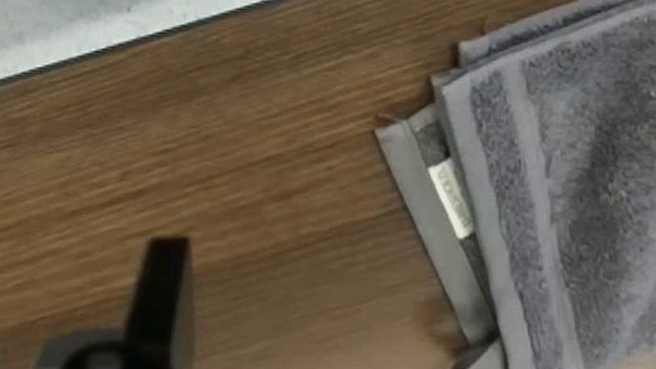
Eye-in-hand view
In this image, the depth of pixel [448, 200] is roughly 43cm.
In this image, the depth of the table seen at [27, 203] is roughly 40cm.
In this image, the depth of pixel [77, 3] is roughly 109cm.
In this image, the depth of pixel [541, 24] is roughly 42cm.
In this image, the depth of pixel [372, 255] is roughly 44cm.
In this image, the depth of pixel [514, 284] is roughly 44cm.
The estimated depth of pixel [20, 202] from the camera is 40cm.
